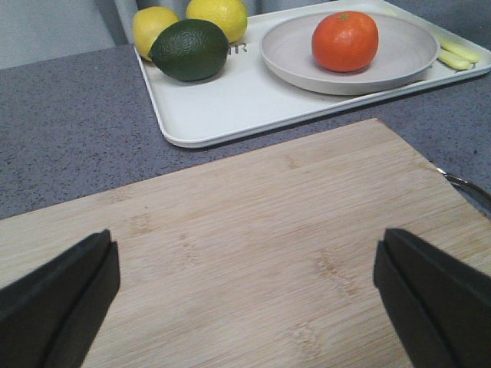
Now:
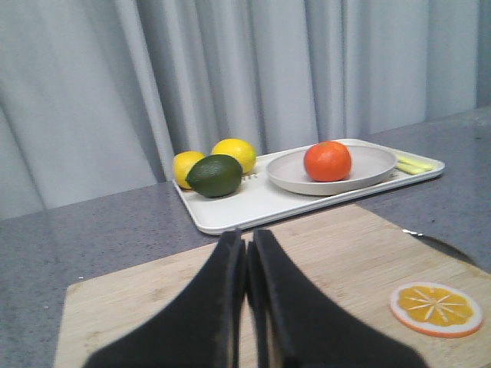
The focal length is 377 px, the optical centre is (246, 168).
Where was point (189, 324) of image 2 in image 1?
on the gripper
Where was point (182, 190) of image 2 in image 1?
[147, 65]
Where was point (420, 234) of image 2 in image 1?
[461, 178]
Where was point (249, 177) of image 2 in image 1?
[237, 50]
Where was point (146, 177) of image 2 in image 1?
[100, 36]
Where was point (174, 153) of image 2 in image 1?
[136, 6]
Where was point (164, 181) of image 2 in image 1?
[124, 43]
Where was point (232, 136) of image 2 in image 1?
out of view
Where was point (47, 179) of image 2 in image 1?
out of view
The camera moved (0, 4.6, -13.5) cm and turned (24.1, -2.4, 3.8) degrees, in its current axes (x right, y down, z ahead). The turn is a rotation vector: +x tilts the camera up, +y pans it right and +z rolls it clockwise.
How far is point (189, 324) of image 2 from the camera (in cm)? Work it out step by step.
Same point in image 1: it moves with the camera, so can't triangulate
Depth by eye ≈ 6.4 cm
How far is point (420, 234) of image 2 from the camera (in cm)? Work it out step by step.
Same point in image 1: (461, 178)
Lens distortion: small
With the camera's turn undone = (461, 178) rotated by (-24.1, 2.4, -3.8) degrees = (512, 334)
Disparity in y = 334 - 234 = 100 px
Pixels from centre = 334 - 168 = 166 px
Depth = (focal length * move down - pixels from centre * move ahead) / disparity = (377 * 4.6 - 166 * (-13.5)) / 100 = (1734.2 - (-2241)) / 100 = 3975.2 / 100 = 39.8 cm
